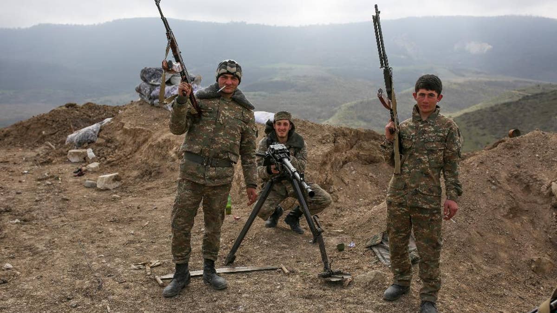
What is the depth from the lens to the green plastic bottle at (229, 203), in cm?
709.4
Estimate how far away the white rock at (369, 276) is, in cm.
486.7
